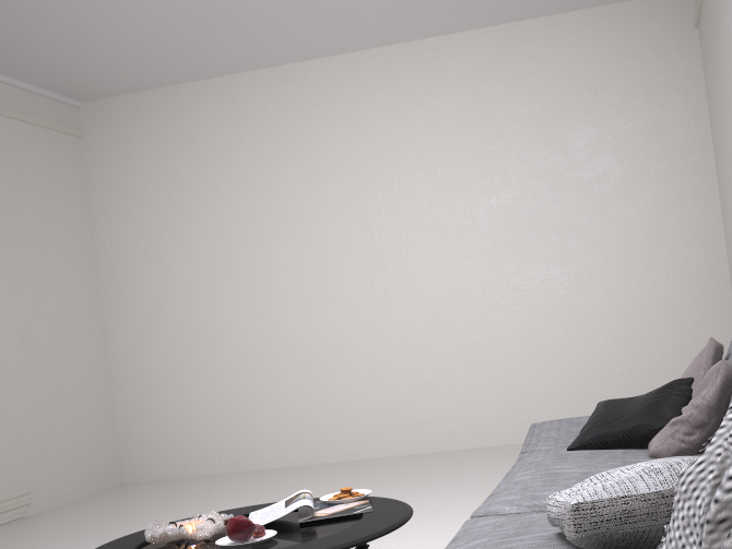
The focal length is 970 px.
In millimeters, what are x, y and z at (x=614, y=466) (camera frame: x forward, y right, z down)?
(2959, 779, 603)

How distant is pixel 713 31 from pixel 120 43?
402 centimetres

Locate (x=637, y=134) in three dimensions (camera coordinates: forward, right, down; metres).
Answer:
(7.12, 2.03, -1.05)

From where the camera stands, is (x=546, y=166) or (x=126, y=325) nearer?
(x=546, y=166)

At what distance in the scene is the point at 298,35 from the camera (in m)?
7.24

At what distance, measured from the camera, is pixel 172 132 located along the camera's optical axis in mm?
8222

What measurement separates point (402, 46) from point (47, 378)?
3.71 metres

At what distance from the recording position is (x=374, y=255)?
303 inches

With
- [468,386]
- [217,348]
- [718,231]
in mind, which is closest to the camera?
[718,231]

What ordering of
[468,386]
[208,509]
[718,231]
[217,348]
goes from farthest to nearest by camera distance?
[217,348] > [468,386] > [718,231] > [208,509]

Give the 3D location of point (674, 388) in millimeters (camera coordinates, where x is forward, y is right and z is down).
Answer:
(3387, 1110, 408)

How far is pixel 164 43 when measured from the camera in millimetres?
7123

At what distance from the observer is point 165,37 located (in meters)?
7.01

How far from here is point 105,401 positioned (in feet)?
26.9

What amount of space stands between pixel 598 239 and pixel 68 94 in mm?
4419

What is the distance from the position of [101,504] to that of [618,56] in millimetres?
5034

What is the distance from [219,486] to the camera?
7265mm

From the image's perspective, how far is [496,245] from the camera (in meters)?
7.41

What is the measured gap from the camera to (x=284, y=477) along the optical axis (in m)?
7.25

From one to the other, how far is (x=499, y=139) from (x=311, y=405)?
8.47 feet

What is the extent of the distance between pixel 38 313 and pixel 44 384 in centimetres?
53

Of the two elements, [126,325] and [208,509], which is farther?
[126,325]

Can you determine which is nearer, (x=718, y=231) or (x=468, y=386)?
(x=718, y=231)
